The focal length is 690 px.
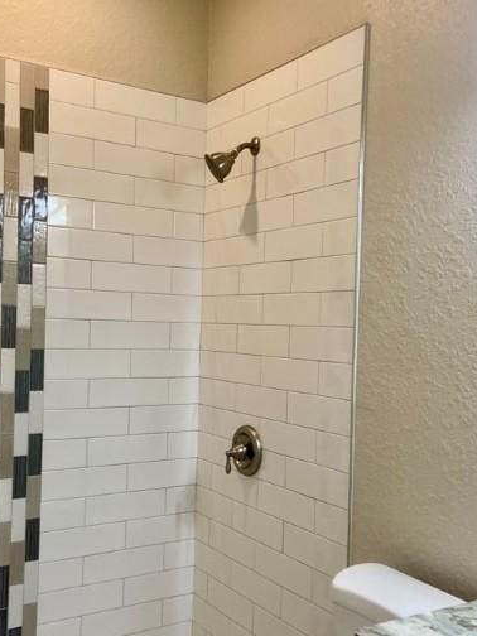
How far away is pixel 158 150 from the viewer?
2.51 meters

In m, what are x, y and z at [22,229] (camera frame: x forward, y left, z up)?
(2.24, 0.70, 0.28)

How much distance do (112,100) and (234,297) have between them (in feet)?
2.61

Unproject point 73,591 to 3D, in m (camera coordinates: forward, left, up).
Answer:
(2.34, 0.56, -0.93)

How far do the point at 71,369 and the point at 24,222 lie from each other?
0.50 metres

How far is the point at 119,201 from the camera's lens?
7.93ft

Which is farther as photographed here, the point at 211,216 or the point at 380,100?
the point at 211,216

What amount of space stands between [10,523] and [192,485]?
0.67 meters

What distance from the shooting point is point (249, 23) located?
7.89 ft

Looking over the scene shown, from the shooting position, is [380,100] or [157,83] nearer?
[380,100]

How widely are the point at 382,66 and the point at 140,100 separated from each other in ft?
3.15

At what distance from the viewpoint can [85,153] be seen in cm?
236

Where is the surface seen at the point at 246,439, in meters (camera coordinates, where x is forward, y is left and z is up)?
(2.28, -0.03, -0.40)

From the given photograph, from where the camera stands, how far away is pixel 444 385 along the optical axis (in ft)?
5.33

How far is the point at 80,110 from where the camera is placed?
235cm

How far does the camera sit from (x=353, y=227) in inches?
75.2

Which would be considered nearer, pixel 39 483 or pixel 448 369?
pixel 448 369

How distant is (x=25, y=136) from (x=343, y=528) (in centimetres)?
156

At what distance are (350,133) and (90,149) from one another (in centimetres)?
92

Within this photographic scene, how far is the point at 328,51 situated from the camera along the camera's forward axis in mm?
2039

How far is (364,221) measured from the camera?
6.19 ft
